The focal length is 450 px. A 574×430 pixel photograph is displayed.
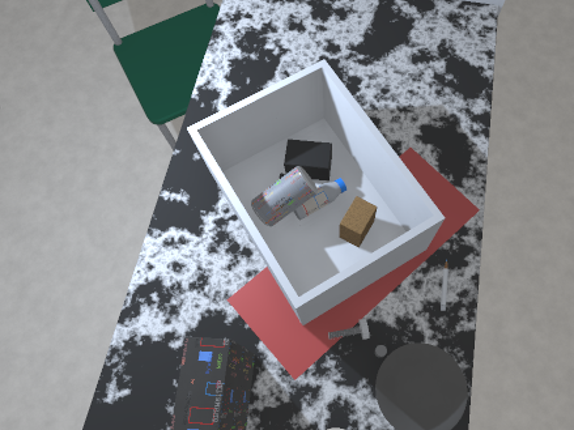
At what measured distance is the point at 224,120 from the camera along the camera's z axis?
2.920ft

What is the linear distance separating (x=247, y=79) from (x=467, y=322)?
0.750 meters

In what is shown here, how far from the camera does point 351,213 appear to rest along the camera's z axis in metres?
0.872

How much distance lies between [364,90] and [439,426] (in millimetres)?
753

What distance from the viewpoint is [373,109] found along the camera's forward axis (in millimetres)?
1058

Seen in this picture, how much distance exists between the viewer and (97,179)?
215.5cm

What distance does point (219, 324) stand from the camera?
89.5 centimetres

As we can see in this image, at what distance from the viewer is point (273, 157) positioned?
1.028m

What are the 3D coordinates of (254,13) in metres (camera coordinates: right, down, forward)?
(-0.078, -0.508, 1.202)

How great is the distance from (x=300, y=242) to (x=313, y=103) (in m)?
0.301

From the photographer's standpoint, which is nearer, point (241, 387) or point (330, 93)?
point (241, 387)

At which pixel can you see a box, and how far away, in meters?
(211,397), 0.638 meters

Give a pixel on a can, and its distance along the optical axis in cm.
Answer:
(284, 196), 87.4 cm

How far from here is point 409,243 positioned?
77.5cm

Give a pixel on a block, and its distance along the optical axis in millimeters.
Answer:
(309, 158), 953 millimeters

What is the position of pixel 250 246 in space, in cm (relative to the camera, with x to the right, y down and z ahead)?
(-7.5, 6.6, 95.4)

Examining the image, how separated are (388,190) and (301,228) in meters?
0.200

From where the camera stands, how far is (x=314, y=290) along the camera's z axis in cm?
72.9
